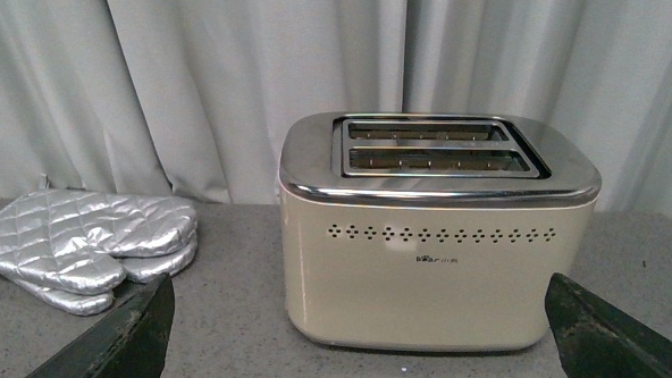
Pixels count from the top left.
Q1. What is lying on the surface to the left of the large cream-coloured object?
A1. A folded, quilted silver item that looks like padded cloth is lying to its left.

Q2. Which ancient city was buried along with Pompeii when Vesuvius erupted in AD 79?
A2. Herculaneum

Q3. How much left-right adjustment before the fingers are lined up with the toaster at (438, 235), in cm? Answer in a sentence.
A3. The sideways correction needed to align the end effector with the toaster at (438, 235) is 8.3 centimeters right.

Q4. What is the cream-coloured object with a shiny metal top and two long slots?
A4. A toaster

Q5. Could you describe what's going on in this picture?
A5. A cream toaster with a shiny metal top sits on a speckled grey surface, with a quilted silver item lying to its left. Pale curtains hang behind them. Dark gripper fingers reach in from the lower left and right edges, and they aren't holding anything.

